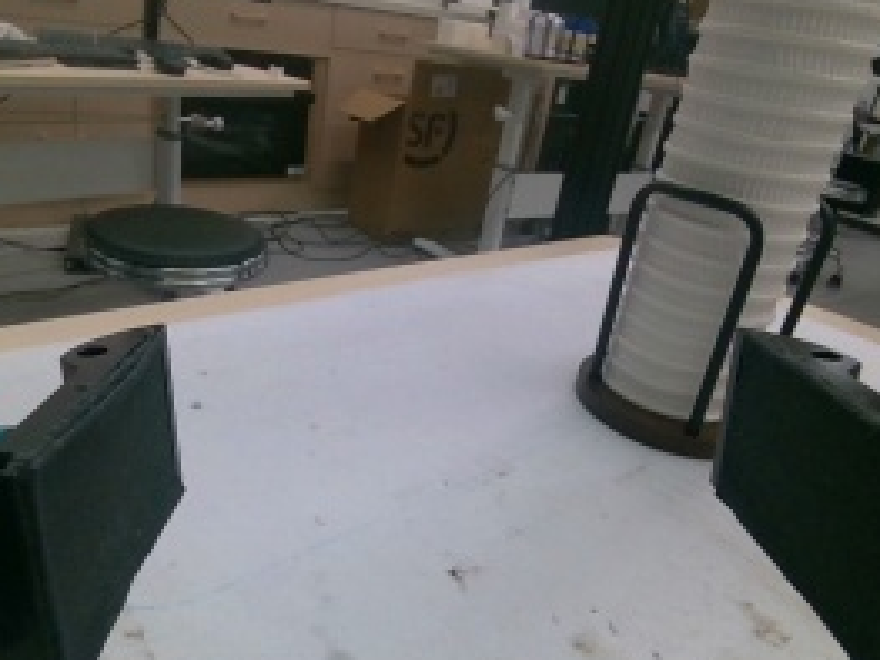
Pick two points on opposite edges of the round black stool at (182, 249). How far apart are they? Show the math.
Physical size ≈ 29.8 cm
Endpoints: (81, 249), (266, 249)
Size in pixels = 266 - 81 = 185 px
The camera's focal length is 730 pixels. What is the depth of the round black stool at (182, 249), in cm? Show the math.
Distance = focal length × physical size / size in pixels = 730 × 29.8 / 185 = 117.6 cm
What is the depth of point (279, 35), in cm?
258.9
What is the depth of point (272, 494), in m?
0.298
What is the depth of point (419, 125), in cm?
256.2
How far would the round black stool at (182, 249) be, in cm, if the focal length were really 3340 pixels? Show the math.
Distance = focal length × physical size / size in pixels = 3340 × 29.8 / 185 = 538.0 cm
